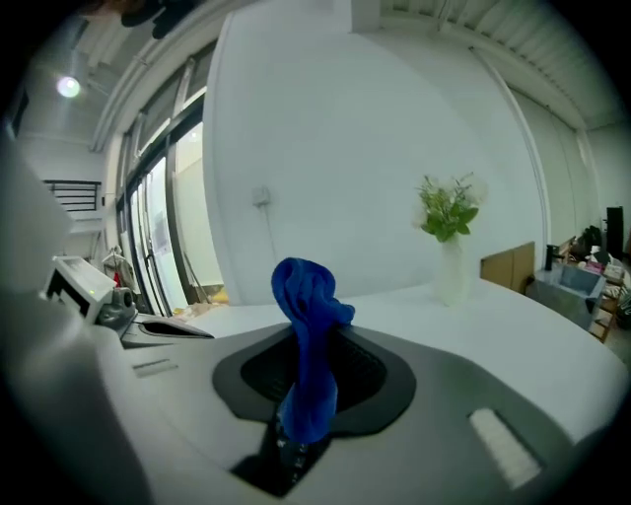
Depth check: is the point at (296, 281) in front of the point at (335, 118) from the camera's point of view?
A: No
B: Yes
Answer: B
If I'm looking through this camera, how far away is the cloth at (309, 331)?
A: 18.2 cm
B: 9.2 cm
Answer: B
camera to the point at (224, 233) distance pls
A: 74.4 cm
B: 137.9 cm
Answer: A
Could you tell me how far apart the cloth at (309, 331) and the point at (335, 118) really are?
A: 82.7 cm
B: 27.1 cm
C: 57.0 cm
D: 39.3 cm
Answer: A
